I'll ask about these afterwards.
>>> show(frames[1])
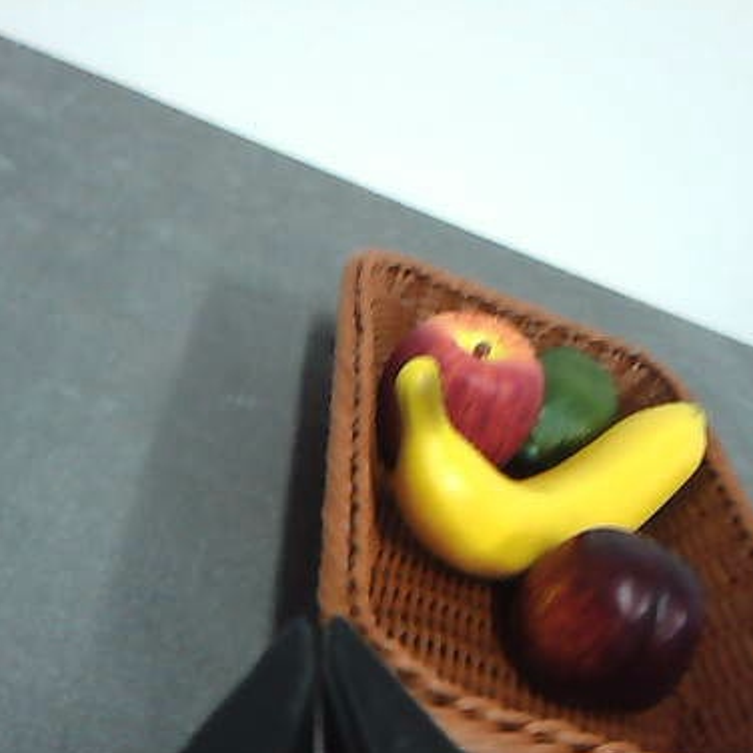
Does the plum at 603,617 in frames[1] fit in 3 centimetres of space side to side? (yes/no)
no
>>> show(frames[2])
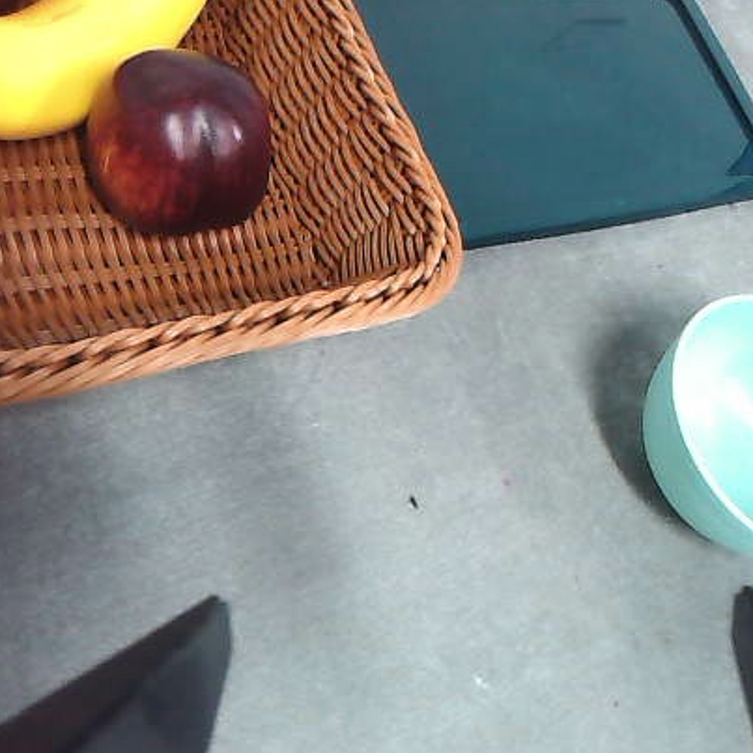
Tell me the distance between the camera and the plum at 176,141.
about 27.6 centimetres
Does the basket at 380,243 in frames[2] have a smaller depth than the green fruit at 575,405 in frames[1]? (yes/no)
yes
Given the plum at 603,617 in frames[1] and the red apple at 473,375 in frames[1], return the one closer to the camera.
the plum
